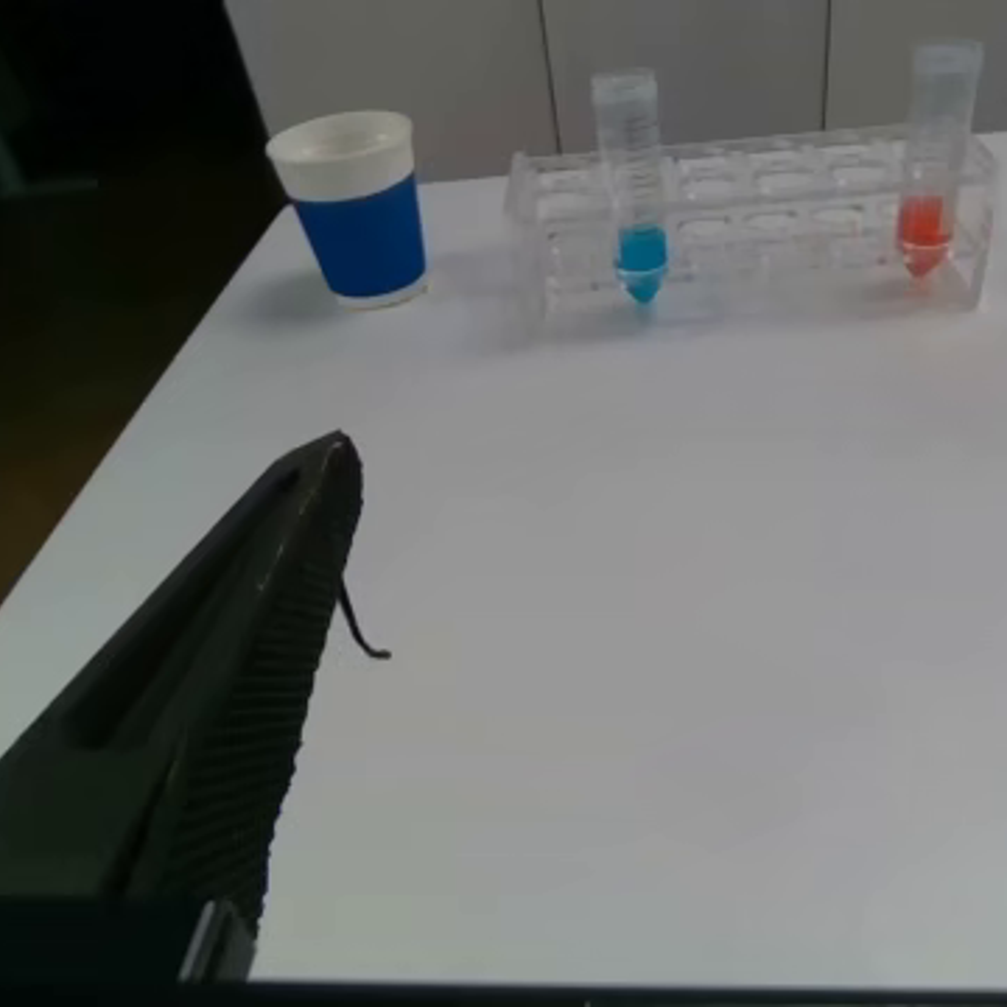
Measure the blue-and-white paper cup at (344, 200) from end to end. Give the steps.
Actual size ≈ 10.5 cm
Endpoints: (336, 116), (356, 305)
Size in the image = sqrt((356 - 336)^2 + (305 - 116)^2) = 190 px
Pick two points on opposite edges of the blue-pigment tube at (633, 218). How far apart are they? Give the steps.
Actual size ≈ 11.0 cm
Endpoints: (623, 71), (640, 299)
Size in the image = sqrt((640 - 623)^2 + (299 - 71)^2) = 229 px
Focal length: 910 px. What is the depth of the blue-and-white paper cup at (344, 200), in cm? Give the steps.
Distance = focal length * actual size / size in the image = 910 * 10.5 / 190 = 50.3 cm
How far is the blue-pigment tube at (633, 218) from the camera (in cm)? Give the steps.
Distance = focal length * actual size / size in the image = 910 * 11.0 / 229 = 43.7 cm
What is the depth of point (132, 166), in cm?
298.0
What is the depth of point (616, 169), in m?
0.450
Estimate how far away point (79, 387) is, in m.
1.985
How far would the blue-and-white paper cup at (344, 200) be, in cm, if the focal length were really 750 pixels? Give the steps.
Distance = focal length * actual size / size in the image = 750 * 10.5 / 190 = 41.4 cm
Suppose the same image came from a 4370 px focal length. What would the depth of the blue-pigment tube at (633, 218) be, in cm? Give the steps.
Distance = focal length * actual size / size in the image = 4370 * 11.0 / 229 = 209.9 cm
